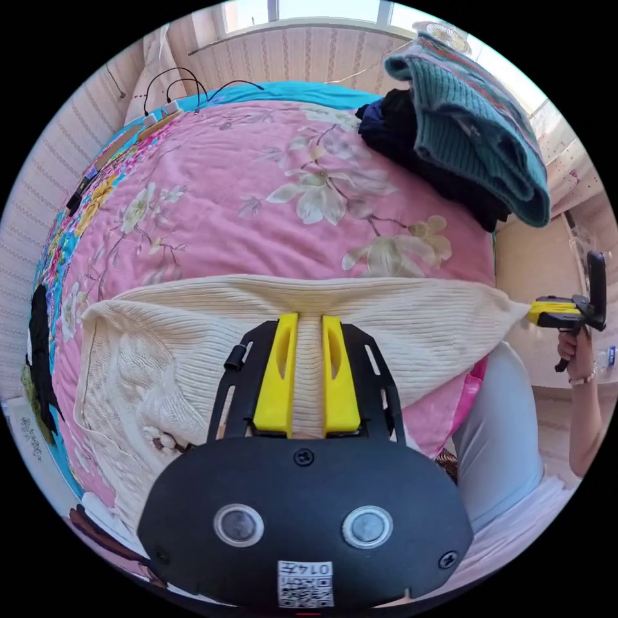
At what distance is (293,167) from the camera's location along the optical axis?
221 millimetres

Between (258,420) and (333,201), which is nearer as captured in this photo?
(258,420)

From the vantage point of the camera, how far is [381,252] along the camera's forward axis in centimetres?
19.8

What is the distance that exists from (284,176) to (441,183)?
247mm

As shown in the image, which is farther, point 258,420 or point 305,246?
point 305,246

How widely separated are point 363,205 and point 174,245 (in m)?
0.264

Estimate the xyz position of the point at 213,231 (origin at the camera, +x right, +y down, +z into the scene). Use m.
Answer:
(-0.128, -0.110, 0.201)

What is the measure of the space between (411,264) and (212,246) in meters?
0.246

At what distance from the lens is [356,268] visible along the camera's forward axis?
0.195 metres

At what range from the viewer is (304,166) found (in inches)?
8.64

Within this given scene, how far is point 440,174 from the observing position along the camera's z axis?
184 mm

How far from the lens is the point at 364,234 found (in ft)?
0.662

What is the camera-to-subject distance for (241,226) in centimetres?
20.2

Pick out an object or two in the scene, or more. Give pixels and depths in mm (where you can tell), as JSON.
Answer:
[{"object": "white long sleeve shirt", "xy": [386, 329]}, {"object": "teal patterned sweater", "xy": [476, 122]}, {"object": "pink floral bed", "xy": [257, 193], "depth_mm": 213}]

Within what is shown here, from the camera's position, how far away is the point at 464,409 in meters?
0.194

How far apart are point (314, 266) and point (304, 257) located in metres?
0.016

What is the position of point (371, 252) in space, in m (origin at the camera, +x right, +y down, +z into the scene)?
(0.069, -0.074, 0.198)

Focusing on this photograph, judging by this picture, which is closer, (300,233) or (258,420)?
(258,420)
